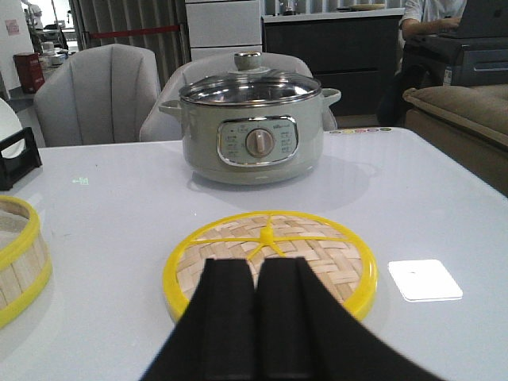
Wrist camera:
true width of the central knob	1.6 in
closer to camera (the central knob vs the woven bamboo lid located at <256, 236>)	the woven bamboo lid
